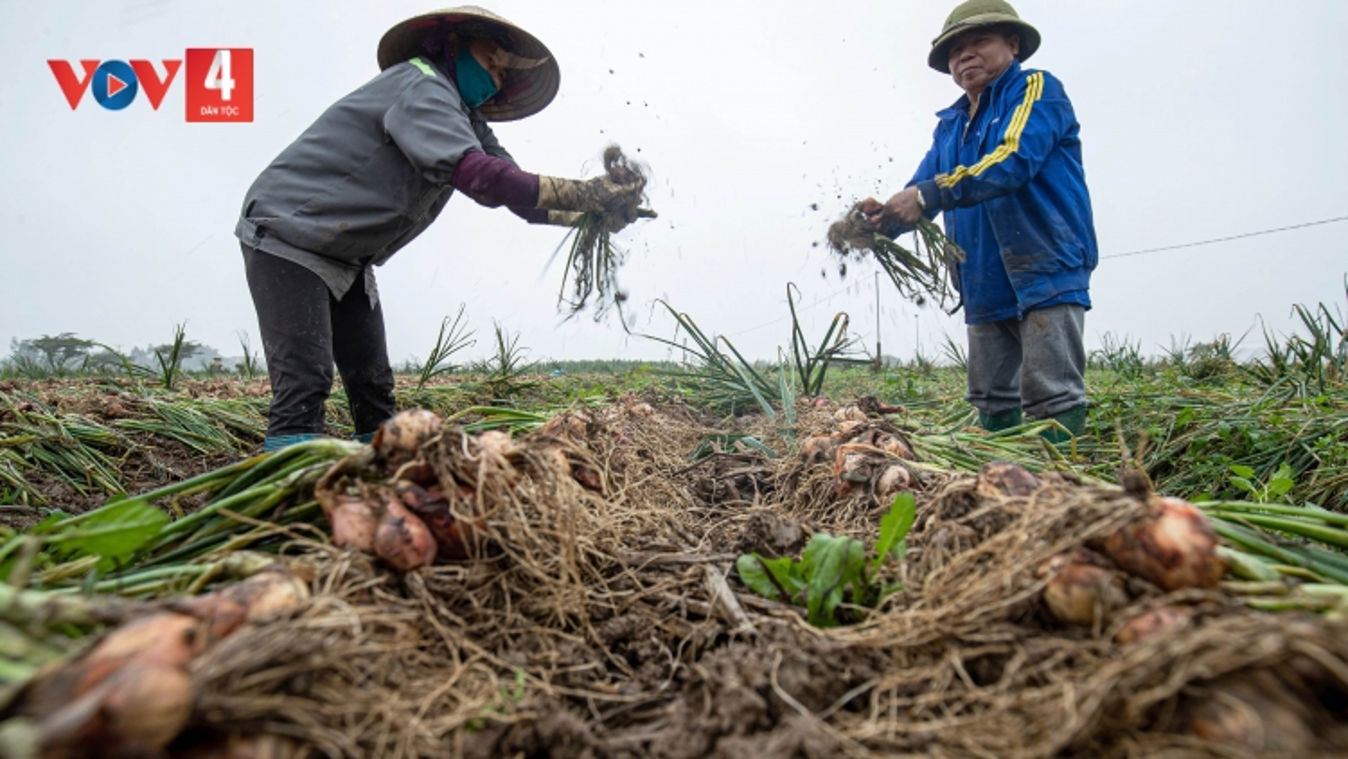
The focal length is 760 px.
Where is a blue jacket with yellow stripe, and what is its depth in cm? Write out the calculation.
Location: (1014, 195)
Opposite edges: (1000, 76), (1023, 315)
Apparent span = sqrt((1023 - 1000)**2 + (315 - 76)**2) = 240 px
Physical span ~ 67.6 cm
Depth = focal length * physical span / apparent span = 760 * 67.6 / 240 = 214.1 cm
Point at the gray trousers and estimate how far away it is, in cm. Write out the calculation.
Location: (1028, 362)
Opposite edges: (969, 385), (1084, 344)
Apparent span = sqrt((1084 - 969)**2 + (385 - 344)**2) = 122 px
Physical span ~ 34.2 cm
Depth = focal length * physical span / apparent span = 760 * 34.2 / 122 = 213.0 cm
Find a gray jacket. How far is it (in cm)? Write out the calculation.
Location: (367, 177)
Opposite edges: (266, 252), (457, 98)
Apparent span = sqrt((457 - 266)**2 + (252 - 98)**2) = 245 px
Physical span ~ 59.3 cm
Depth = focal length * physical span / apparent span = 760 * 59.3 / 245 = 184.0 cm
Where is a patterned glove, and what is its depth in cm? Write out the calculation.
Location: (588, 195)
Opposite edges: (538, 193), (640, 195)
Apparent span = sqrt((640 - 538)**2 + (195 - 193)**2) = 102 px
Physical span ~ 27.2 cm
Depth = focal length * physical span / apparent span = 760 * 27.2 / 102 = 202.7 cm
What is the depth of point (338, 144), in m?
1.836
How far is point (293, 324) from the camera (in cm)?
178.2
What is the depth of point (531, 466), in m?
1.108
